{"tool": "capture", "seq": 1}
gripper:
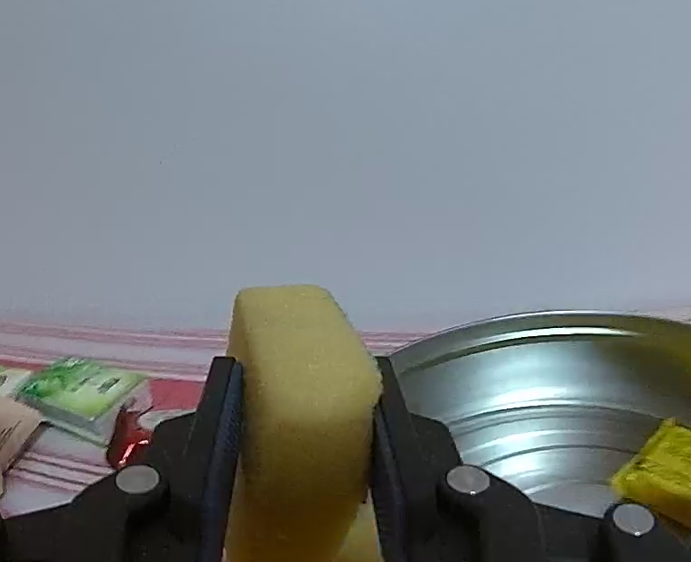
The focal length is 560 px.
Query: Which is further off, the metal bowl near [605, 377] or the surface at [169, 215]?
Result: the surface at [169, 215]
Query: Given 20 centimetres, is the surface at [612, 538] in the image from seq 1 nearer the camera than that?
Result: yes
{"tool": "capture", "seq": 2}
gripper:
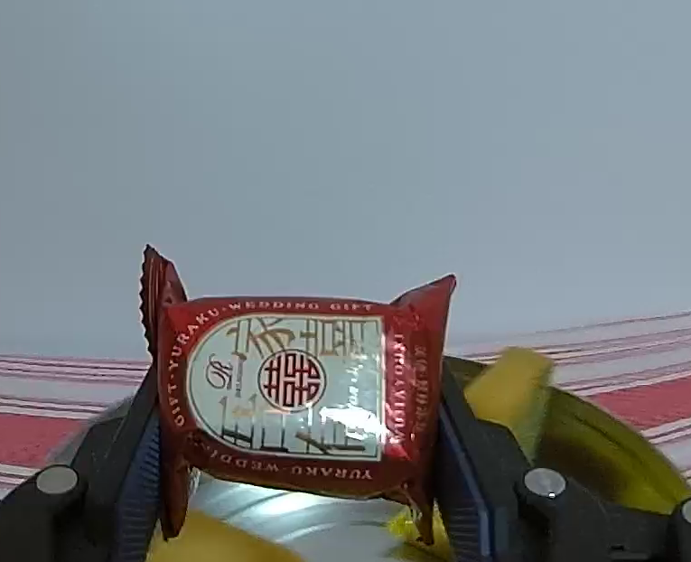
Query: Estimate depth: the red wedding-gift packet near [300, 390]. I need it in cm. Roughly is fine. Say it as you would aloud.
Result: ten centimetres
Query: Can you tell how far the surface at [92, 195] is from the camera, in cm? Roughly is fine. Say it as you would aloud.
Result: thirty-eight centimetres
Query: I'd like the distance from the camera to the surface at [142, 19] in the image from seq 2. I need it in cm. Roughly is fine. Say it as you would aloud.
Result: thirty-four centimetres
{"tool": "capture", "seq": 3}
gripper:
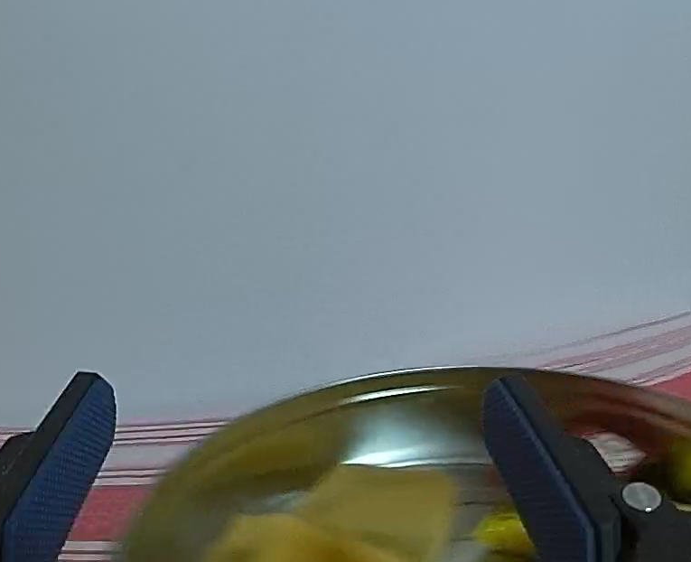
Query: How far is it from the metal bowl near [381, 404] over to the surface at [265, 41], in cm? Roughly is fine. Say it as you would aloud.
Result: twenty-three centimetres
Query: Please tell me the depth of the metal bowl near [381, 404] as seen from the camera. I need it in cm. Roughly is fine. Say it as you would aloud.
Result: twenty-eight centimetres
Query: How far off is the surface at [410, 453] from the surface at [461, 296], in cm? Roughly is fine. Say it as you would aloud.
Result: eighteen centimetres
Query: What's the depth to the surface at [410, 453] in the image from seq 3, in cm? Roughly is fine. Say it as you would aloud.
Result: twenty-nine centimetres
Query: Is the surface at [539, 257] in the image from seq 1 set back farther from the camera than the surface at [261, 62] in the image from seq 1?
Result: yes
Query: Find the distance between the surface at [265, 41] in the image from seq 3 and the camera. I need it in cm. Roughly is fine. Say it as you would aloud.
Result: thirty-three centimetres
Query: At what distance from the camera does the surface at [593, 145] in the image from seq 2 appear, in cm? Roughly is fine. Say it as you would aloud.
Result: forty-three centimetres
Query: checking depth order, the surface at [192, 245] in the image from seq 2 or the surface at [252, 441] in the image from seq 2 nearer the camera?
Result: the surface at [252, 441] in the image from seq 2
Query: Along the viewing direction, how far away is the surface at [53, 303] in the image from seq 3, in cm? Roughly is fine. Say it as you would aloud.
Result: thirty-four centimetres
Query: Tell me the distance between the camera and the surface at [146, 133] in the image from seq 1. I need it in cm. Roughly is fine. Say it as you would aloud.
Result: thirty-nine centimetres
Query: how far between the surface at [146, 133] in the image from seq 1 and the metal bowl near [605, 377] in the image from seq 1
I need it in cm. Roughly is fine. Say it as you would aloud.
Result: thirty-five centimetres
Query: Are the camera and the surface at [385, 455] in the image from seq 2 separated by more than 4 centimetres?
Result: yes
